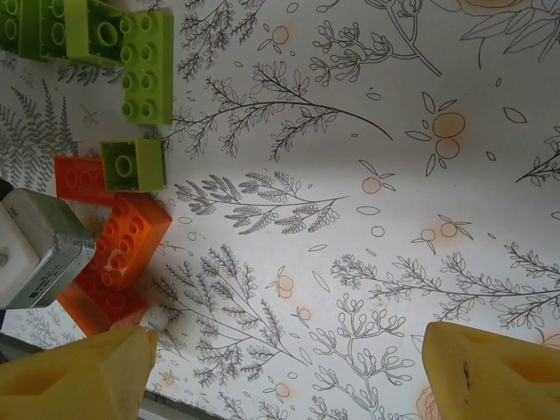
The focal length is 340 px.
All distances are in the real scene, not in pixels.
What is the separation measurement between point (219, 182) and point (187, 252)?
0.05 meters

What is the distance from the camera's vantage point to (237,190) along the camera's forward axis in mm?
199

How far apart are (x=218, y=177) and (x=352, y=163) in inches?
3.18

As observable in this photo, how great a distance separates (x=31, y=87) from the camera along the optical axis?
26.8cm

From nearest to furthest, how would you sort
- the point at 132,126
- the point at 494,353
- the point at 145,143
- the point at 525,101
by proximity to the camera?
the point at 494,353, the point at 525,101, the point at 145,143, the point at 132,126

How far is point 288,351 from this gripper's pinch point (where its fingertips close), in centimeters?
11.8

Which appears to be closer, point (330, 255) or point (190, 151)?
point (330, 255)

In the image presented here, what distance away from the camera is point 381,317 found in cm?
17.4

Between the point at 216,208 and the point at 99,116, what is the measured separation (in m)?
0.12

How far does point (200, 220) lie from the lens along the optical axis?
214 mm

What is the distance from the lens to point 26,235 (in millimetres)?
140

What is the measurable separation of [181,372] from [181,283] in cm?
6.9

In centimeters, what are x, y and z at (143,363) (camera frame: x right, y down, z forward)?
(-3.7, 4.1, 9.0)

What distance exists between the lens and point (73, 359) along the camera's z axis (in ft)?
0.23

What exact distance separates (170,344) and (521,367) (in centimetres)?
22.6

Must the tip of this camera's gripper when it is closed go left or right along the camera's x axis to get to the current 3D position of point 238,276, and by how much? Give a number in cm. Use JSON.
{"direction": "left", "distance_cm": 2.8}

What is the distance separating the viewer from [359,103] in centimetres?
16.2

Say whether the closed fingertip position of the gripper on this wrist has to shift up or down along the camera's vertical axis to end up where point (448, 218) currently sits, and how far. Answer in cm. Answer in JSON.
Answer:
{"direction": "up", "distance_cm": 3.2}

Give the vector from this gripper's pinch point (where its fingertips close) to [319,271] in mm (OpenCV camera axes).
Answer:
(19, -2, 91)

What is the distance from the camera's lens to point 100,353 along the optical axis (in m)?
0.07

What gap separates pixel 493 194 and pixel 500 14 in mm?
72

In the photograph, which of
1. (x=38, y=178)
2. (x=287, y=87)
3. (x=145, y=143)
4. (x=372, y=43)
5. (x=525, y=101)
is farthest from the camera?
(x=38, y=178)

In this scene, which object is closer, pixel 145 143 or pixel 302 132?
pixel 302 132

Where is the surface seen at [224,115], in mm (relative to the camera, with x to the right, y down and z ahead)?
(-33, -54, 196)

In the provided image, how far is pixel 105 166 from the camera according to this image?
21.1cm

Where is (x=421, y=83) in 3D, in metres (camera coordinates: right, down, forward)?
(0.061, -0.056, 0.150)

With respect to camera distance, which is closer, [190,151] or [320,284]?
[320,284]
